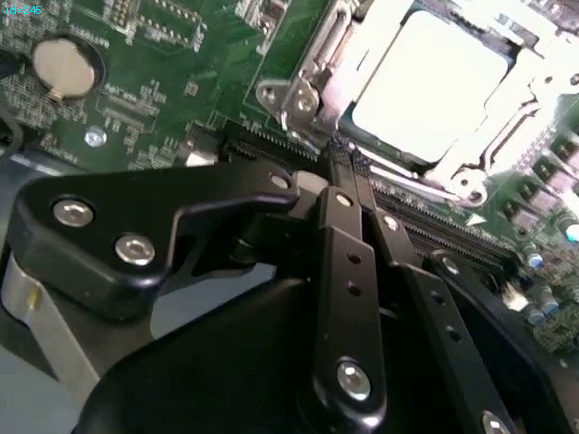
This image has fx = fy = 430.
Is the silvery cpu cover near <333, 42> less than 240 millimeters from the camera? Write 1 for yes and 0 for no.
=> 1
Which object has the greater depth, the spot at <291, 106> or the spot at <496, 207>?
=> spot at <496, 207>
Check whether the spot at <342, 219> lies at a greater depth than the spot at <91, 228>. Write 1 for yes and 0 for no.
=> 1
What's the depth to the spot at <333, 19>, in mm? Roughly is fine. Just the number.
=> 133
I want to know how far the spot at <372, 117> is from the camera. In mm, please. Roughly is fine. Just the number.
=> 149
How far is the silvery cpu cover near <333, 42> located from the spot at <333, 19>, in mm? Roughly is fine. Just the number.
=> 7
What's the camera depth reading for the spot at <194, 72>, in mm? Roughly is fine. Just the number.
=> 151
